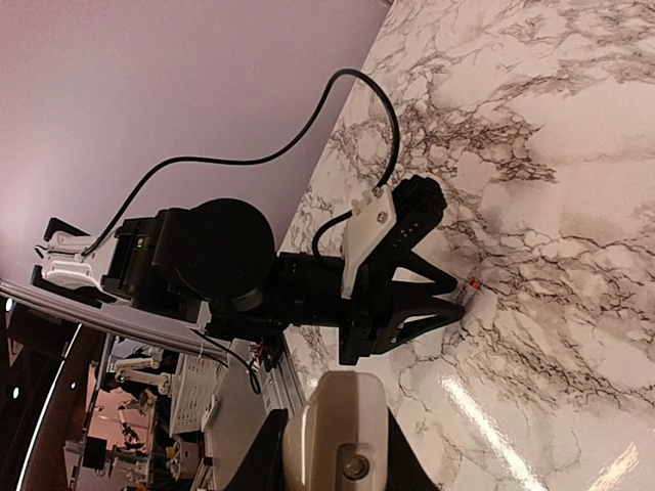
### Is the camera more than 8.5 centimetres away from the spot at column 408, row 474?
Nope

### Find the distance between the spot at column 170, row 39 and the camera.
0.613 metres

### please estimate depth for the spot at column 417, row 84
0.462 metres

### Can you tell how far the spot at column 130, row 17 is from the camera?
0.568 metres

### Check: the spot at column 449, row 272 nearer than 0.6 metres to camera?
Yep

